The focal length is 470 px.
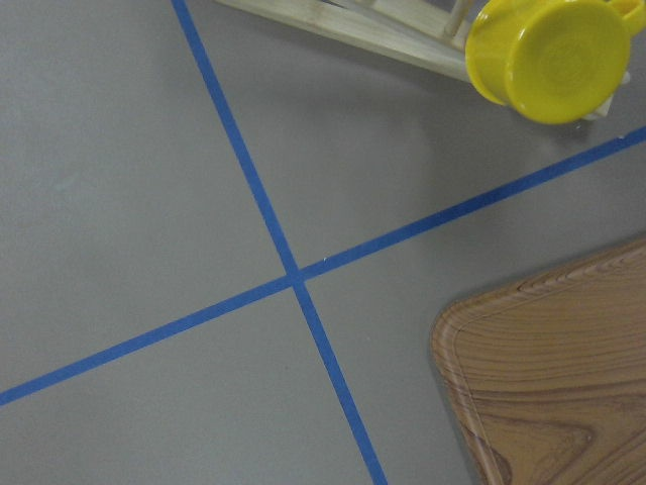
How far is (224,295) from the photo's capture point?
1.162 ft

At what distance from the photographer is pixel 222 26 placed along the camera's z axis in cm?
35.0

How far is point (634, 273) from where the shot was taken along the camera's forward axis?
31.8cm

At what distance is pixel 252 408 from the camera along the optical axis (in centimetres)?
35.4

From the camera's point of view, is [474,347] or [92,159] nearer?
[474,347]

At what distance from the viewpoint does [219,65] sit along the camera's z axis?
35.0 cm

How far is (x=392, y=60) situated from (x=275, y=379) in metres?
0.251

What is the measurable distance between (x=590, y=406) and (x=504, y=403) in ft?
0.192

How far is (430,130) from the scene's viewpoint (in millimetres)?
340

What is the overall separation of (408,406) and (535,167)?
0.196 meters

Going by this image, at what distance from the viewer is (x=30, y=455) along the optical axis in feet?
1.209

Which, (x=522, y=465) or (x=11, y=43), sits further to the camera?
(x=11, y=43)

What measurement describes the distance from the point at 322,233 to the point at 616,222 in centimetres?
20.9

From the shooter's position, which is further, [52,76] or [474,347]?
[52,76]

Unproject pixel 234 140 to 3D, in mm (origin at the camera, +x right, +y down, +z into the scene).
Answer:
(-66, -77, 350)

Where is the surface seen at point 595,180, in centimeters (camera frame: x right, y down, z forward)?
(19.3, -4.6, 33.2)

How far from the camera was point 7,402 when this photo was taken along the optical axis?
1.210 feet

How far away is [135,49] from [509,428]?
1.277ft

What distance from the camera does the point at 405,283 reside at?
34.4 centimetres

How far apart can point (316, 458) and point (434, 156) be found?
241 millimetres

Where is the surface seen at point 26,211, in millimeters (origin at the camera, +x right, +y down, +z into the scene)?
(-230, -26, 364)
